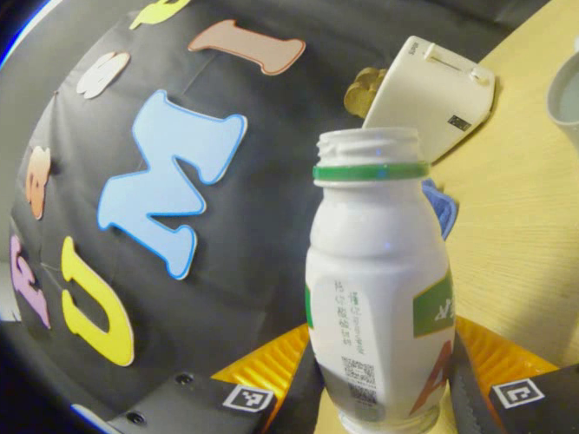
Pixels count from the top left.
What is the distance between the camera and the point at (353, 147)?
about 79 millimetres

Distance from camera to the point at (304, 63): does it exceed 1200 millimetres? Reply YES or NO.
NO

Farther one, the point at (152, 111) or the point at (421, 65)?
the point at (152, 111)

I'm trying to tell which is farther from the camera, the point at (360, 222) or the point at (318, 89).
the point at (318, 89)

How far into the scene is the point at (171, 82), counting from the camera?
about 537 millimetres

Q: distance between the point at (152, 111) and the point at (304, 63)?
about 361 millimetres

